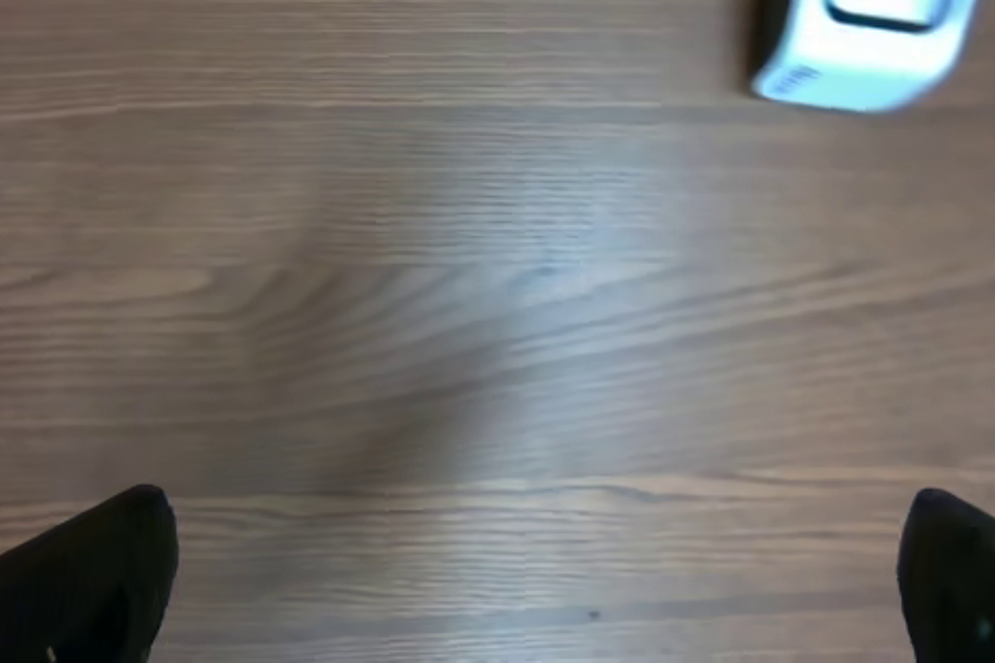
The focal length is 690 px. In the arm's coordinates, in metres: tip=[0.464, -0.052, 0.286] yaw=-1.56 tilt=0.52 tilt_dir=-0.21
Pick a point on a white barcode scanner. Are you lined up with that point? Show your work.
White barcode scanner: at (883, 1)
Spot straight below the gripper: (460, 368)
Gap right in the picture: about 0.205 m
Gap up in the picture: about 0.190 m
Picture right, in the arm's axes = (cos(yaw), sin(yaw)) = (cos(-1.56), sin(-1.56)) = (0.011, -1.000)
Picture up, in the arm's axes = (-sin(yaw), cos(yaw)) = (1.000, 0.011)
Move = gap right * picture right + gap up * picture up = 0.205 * (0.011, -1.000) + 0.190 * (1.000, 0.011) = (0.192, -0.203) m
New position = tip + move = (0.464, -0.052) + (0.192, -0.203) = (0.656, -0.255) m
Distance to move = sqrt(0.192^2 + (-0.203)^2) = 0.279 m
Lined up (within 0.02 m)? 0.279 >= 0.02, so no
